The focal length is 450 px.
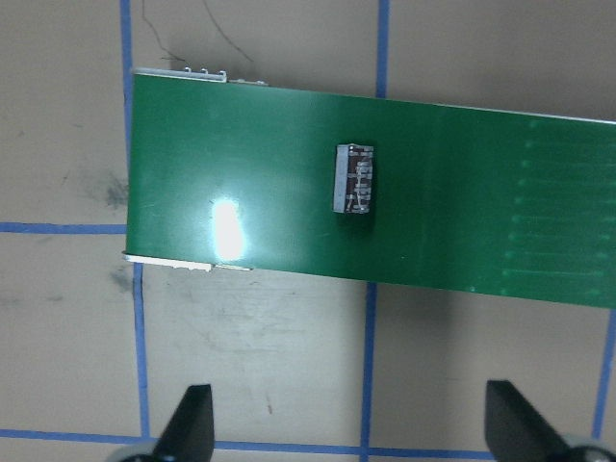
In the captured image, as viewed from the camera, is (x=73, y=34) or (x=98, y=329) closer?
(x=73, y=34)

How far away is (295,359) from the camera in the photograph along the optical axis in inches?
18.49

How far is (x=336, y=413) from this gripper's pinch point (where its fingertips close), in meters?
0.35

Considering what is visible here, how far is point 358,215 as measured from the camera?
36.9 centimetres

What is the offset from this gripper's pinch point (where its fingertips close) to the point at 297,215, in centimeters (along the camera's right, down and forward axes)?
(-2.4, -7.1, 21.1)

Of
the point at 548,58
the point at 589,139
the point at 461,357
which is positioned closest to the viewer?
the point at 589,139

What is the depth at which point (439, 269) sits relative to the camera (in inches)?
14.71

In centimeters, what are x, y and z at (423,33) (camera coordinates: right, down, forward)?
(10.2, -18.2, 41.1)

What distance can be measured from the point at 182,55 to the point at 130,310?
0.869ft

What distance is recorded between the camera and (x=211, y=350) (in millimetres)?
473

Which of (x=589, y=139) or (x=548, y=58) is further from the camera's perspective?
(x=548, y=58)

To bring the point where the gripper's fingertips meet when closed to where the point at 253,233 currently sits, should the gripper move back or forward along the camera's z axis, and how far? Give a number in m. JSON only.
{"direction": "forward", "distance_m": 0.215}

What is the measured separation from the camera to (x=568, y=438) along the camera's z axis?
0.47 m

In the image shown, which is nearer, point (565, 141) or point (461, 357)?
point (565, 141)

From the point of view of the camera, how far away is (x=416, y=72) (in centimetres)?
41.6

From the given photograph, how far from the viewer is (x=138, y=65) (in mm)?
429

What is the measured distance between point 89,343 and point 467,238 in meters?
0.40

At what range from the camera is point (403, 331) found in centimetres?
45.8

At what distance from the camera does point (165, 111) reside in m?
0.36

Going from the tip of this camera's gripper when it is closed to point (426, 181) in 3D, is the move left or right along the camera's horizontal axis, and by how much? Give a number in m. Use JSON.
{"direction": "right", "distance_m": 0.082}

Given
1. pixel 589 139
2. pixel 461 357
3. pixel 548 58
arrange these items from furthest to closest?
pixel 461 357, pixel 548 58, pixel 589 139

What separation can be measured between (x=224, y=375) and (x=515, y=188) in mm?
341

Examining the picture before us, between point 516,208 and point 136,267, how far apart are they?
1.205 feet

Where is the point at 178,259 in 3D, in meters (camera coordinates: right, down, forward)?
(-0.114, 0.025, 0.381)

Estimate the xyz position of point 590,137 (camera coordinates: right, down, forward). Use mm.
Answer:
(222, -74, 353)

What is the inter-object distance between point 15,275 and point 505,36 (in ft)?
1.79

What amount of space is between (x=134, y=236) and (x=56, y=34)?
222mm
